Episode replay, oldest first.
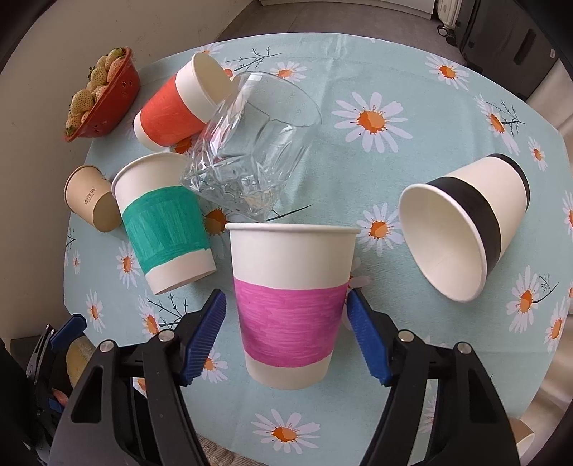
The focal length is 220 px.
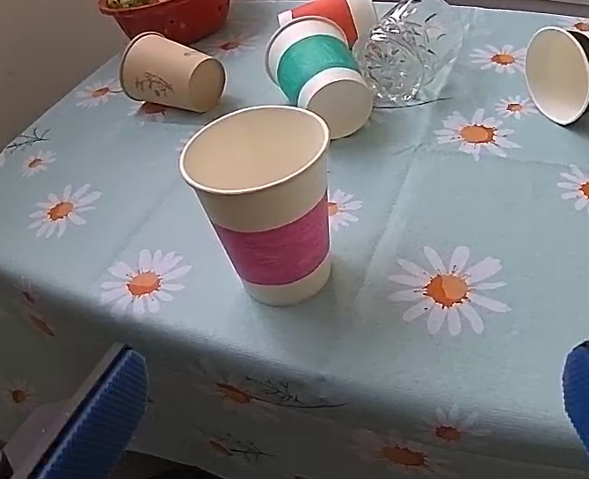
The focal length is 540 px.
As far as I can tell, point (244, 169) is 28.8 centimeters from the camera.
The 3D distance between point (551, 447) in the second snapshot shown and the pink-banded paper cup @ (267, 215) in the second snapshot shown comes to 17.4 centimeters.
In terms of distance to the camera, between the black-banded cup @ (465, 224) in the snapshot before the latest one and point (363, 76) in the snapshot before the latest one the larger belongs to point (363, 76) in the snapshot before the latest one.
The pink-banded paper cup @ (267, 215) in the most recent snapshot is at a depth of 25.2 centimeters.
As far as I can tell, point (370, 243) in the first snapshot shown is 14.8 centimeters from the camera.
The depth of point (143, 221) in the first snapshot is 12.4 centimeters.
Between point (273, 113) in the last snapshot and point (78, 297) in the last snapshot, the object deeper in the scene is point (78, 297) in the last snapshot.
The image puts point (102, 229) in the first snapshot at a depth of 18.7 centimeters.
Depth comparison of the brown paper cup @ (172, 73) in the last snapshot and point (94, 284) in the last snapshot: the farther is the brown paper cup @ (172, 73) in the last snapshot.
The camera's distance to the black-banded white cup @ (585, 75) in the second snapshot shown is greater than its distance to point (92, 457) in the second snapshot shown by 24.6 centimeters.
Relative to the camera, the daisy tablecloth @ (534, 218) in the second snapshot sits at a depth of 31.4 centimeters.
